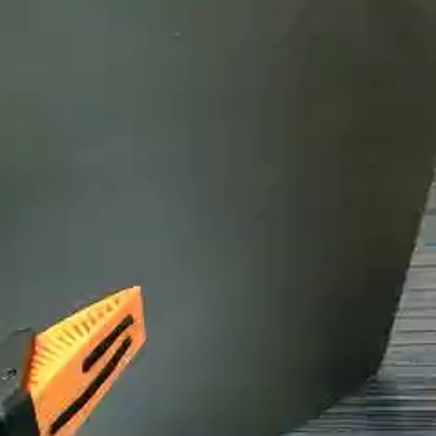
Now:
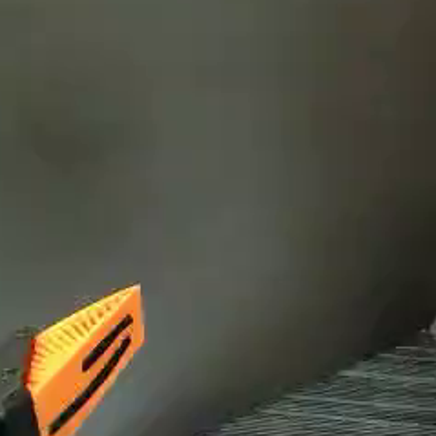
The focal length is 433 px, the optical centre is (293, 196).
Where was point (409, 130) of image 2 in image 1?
[307, 188]
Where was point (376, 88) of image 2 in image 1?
[254, 149]
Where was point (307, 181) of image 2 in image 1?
[188, 260]
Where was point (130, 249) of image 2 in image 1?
out of view
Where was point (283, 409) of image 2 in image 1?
out of view
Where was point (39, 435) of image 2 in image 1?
on the gripper
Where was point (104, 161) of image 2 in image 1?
out of view
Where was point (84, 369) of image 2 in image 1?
on the gripper
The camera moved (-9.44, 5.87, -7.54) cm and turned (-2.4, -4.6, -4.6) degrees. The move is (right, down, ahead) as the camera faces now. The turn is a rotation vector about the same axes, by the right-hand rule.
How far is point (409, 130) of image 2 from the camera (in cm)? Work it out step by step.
In image 1: (307, 188)
Lens distortion: small
Corrected for the turn = (307, 188) rotated by (2.4, 4.6, 4.6) degrees = (343, 172)
Disparity in x = 343 - 409 = -66 px
Pixels from centre = 343 - 293 = 50 px
Depth = (focal length · move right - pixels from centre · move ahead) / disparity = (433 · (-9.44) - 50 · (-7.54)) / (-66) = (-4087.52 - (-377)) / (-66) = -3710.52 / (-66) = 56.2 cm
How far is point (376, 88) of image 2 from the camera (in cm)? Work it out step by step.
In image 1: (254, 149)
Lens distortion: small
Corrected for the turn = (254, 149) rotated by (2.4, 4.6, 4.6) degrees = (293, 129)
Disparity in x = 293 - 376 = -83 px
Pixels from centre = 293 - 293 = 0 px
Depth = (focal length · move right - pixels from centre · move ahead) / disparity = (433 · (-9.44) - 0 · (-7.54)) / (-83) = (-4087.52 - 0) / (-83) = -4087.52 / (-83) = 49.2 cm
